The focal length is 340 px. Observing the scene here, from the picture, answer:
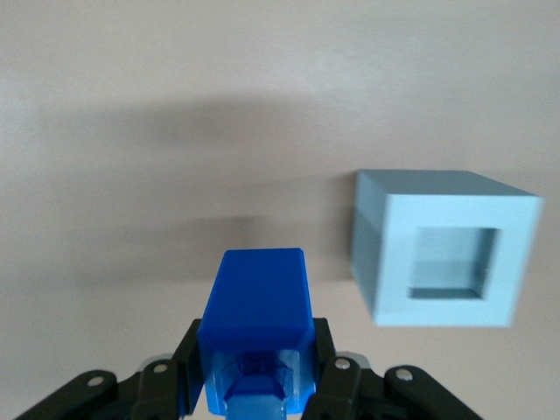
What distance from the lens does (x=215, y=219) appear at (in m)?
0.284

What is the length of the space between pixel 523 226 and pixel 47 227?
0.357m

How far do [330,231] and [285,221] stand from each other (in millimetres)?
39

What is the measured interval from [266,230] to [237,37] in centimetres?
15.1

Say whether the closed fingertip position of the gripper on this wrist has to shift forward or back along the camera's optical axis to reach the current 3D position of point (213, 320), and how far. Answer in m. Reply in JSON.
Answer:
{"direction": "back", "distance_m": 0.021}

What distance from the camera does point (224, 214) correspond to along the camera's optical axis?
0.284 m

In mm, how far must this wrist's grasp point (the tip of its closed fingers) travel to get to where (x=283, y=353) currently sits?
30

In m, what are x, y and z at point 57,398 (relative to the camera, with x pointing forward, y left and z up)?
(0.094, 0.063, -0.053)

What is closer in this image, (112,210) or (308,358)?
(308,358)

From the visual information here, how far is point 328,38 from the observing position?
0.245m

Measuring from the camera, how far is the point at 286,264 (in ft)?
0.586

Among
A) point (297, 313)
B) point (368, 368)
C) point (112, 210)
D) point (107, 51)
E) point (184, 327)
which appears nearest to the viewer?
point (368, 368)

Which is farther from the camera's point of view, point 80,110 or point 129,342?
point 129,342

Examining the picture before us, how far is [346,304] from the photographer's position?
1.022 feet

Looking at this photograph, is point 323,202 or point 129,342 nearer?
point 323,202

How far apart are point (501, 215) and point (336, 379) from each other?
6.45 inches

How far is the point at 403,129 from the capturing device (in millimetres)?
265

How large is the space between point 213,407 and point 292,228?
0.173 m

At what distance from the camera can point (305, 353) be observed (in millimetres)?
127

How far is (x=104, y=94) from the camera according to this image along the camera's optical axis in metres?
0.253

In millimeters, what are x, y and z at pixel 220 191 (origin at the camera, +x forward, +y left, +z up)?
(277, 52, 16)

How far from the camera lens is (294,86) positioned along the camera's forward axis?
0.833ft

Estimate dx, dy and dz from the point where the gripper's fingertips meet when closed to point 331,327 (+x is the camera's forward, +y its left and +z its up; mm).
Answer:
(164, -55, -58)

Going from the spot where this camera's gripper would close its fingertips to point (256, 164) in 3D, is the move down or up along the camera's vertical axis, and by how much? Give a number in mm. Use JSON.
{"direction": "up", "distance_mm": 91}

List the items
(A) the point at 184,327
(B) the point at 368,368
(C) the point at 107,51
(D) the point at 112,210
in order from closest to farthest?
(B) the point at 368,368, (C) the point at 107,51, (D) the point at 112,210, (A) the point at 184,327

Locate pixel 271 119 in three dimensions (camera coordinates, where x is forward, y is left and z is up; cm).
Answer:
(26.1, 0.9, 7.1)

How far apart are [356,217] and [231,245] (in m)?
0.109
